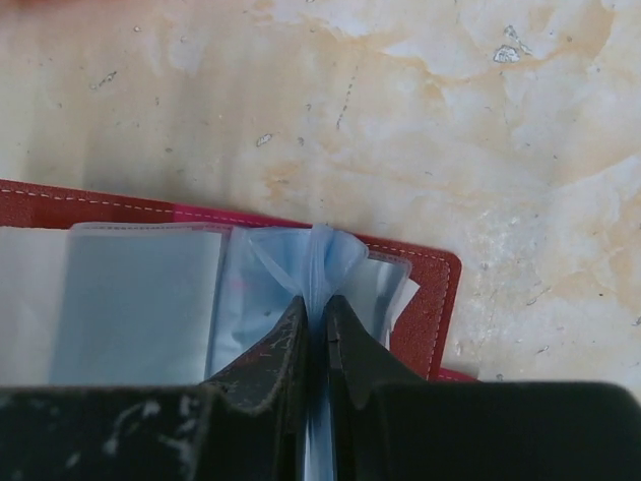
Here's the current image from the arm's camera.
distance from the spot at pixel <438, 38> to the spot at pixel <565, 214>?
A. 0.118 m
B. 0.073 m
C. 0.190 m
B
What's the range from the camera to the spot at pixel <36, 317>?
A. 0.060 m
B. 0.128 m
B
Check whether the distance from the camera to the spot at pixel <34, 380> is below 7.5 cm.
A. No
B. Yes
A
